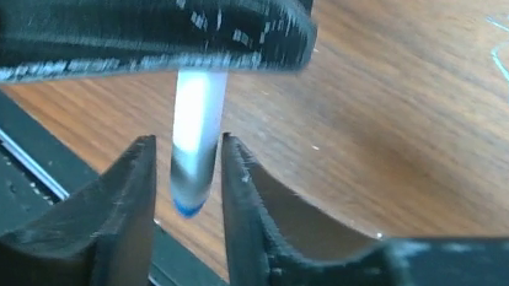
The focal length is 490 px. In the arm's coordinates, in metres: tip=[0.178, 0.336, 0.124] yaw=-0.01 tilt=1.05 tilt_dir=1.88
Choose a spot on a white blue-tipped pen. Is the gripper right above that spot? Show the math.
White blue-tipped pen: pixel (201, 90)
Going straight down, the gripper lands at: (292, 141)
Offset right in the picture ≈ 0.019 m, ignoring height (the point only appears left of the landing spot because of the viewpoint)
Offset up in the picture ≈ 0.015 m
Picture right, in the arm's axes = (cos(yaw), sin(yaw)) = (cos(-0.01), sin(-0.01)) = (1.000, -0.010)
Picture up, in the arm's axes = (-sin(yaw), cos(yaw)) = (0.010, 1.000)
Move = offset right × picture right + offset up × picture up = 0.019 × (1.000, -0.010) + 0.015 × (0.010, 1.000) = (0.019, 0.015) m
Goal = tip + move = (0.178, 0.336) + (0.019, 0.015) = (0.197, 0.351) m
Distance to move = √(0.019² + 0.015²) = 0.024 m
Lined up (within 0.02 m)? 0.024 ≥ 0.02, so no
